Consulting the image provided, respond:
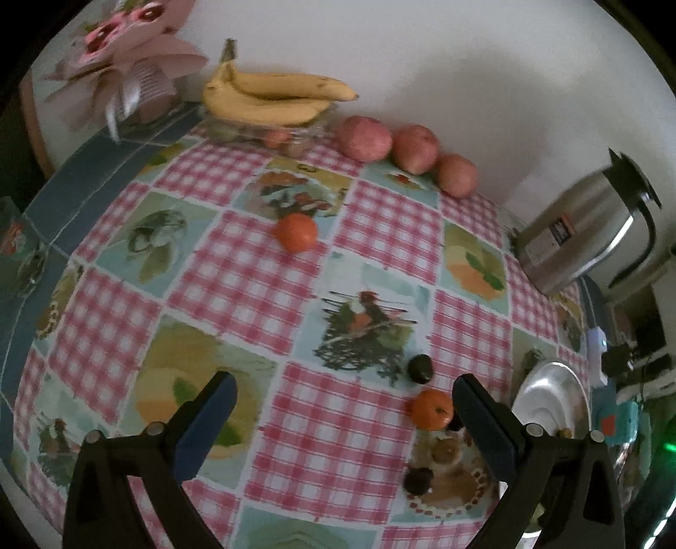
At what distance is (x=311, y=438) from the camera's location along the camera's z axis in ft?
0.588

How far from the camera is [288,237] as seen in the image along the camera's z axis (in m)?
0.223

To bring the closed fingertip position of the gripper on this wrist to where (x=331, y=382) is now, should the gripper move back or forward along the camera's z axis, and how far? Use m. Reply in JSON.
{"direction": "forward", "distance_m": 0.073}

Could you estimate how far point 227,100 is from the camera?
0.784 ft

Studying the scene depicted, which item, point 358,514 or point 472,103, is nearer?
point 358,514

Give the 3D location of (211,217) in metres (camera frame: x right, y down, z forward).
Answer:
(-0.138, -0.084, 0.240)

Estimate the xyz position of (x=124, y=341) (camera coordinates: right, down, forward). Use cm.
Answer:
(-19.2, 3.9, 16.7)

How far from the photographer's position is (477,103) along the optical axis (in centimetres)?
27.3

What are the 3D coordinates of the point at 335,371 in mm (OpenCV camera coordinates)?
(-5, 62, 208)

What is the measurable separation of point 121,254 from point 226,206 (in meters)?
0.131

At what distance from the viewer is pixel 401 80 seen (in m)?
0.277

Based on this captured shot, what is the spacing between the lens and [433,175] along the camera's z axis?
37.8cm

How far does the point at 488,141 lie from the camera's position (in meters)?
0.318

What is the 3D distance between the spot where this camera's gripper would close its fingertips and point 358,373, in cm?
8.8

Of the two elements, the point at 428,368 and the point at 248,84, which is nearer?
the point at 428,368

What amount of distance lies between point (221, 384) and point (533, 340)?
0.364 meters

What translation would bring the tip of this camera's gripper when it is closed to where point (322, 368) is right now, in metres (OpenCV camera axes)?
(-0.016, 0.024, 0.076)

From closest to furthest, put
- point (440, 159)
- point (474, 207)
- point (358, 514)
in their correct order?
point (358, 514), point (440, 159), point (474, 207)

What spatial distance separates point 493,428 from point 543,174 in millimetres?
481

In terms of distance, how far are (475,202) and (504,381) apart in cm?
29.3

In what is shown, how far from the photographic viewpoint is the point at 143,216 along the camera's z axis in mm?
220

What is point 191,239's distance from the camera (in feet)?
0.738

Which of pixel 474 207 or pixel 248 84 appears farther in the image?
pixel 474 207

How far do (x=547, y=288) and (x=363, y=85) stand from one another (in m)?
0.427

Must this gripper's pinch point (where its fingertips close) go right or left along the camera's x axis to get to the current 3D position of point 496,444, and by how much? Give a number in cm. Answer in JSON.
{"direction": "right", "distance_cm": 5.1}

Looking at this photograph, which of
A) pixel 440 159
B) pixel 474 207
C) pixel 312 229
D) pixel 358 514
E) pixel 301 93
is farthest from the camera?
pixel 474 207

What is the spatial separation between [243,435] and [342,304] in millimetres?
142
